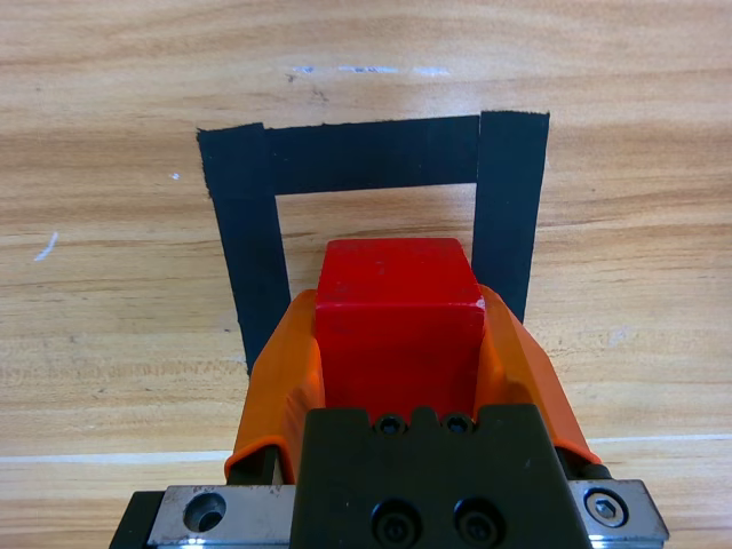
- depth at point column 270, row 261: 5.9in
- point column 79, row 414 camera range: 7.2in
- depth of point column 114, row 490: 8.0in
- closest between point column 427, row 61 and point column 554, row 245: point column 427, row 61
- point column 526, row 504 depth (from camera): 2.5in
